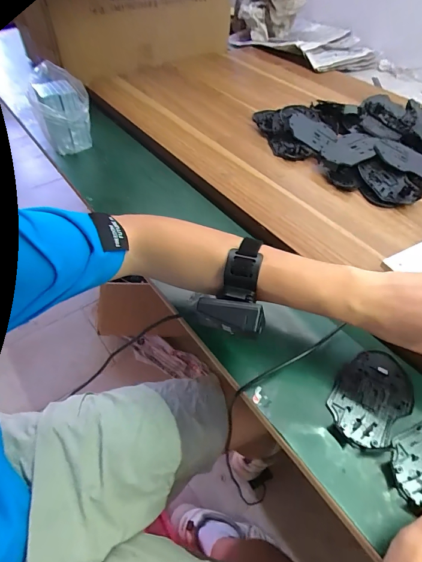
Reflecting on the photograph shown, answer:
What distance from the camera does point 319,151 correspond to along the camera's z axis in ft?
2.043

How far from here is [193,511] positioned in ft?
2.727

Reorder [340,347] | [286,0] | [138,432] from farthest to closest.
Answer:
[286,0]
[138,432]
[340,347]

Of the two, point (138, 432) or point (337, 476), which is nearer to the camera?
point (337, 476)

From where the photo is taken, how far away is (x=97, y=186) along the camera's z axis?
28.52 inches

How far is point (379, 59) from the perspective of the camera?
0.992 m

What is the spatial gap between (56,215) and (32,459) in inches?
13.05

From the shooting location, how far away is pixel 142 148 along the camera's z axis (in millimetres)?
710

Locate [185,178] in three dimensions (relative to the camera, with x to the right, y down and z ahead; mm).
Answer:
(-47, -189, 639)

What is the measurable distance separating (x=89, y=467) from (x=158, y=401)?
0.392ft

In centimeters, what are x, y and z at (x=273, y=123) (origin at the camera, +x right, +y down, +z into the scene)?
(12.5, -31.4, 69.3)

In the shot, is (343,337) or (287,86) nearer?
(343,337)

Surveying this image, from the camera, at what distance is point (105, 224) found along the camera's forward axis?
365 mm

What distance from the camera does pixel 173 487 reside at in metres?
0.536

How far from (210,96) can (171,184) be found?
1.034 ft

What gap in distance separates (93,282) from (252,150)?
0.440 meters

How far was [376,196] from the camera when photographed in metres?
0.562

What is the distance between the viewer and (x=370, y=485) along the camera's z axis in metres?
0.328

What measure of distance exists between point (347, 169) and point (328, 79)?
45.9cm

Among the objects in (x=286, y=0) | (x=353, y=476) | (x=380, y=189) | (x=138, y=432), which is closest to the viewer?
(x=353, y=476)

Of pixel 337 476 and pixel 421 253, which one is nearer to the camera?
pixel 337 476

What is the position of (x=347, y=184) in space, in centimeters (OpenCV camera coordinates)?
(22.8, -16.1, 58.0)
